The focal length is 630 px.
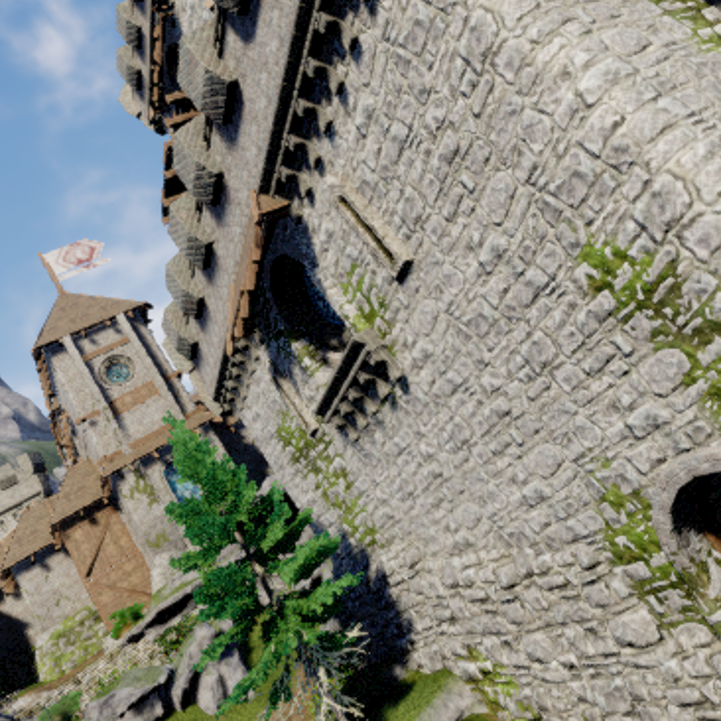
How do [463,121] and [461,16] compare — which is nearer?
[461,16]

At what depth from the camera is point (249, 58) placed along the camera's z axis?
1298 centimetres

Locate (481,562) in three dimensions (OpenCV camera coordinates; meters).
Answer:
(2.75, 4.45, 15.21)

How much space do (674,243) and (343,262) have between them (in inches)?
308

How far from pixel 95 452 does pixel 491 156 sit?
33.6 metres

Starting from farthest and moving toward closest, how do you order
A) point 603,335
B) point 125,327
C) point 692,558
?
point 125,327, point 692,558, point 603,335

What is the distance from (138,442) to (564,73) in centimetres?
3370

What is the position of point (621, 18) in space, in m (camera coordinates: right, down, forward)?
(3.89, -5.09, 8.71)

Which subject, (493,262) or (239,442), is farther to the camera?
(239,442)

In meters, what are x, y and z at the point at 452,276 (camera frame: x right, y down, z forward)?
(1.72, -1.63, 11.76)

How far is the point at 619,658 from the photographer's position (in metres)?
12.4

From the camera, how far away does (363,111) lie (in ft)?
37.8

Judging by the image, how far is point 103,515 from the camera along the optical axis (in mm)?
37697

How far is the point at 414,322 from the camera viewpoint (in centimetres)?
1333

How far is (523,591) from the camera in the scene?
556 inches

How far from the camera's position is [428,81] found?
995 centimetres

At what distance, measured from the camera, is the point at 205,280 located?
20.6 meters

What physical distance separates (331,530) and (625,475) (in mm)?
13308

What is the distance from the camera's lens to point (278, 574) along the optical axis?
1846 cm

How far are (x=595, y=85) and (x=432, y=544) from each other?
12363 mm

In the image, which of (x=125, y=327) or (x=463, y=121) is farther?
(x=125, y=327)

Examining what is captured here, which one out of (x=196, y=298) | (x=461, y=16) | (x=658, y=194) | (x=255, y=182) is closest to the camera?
(x=658, y=194)

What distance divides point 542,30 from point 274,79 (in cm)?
634
